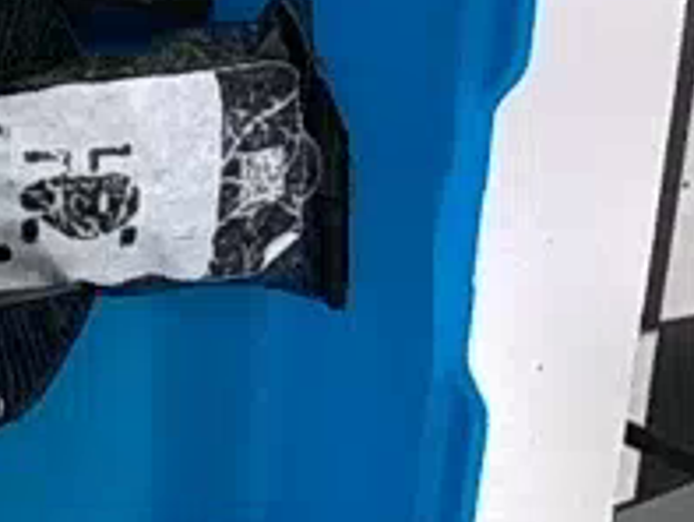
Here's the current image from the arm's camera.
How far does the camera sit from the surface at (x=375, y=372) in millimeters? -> 218
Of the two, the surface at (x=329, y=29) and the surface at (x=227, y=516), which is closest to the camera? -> surface at (x=329, y=29)
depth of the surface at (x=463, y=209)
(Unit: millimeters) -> 197
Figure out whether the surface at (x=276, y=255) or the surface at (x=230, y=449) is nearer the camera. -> surface at (x=276, y=255)
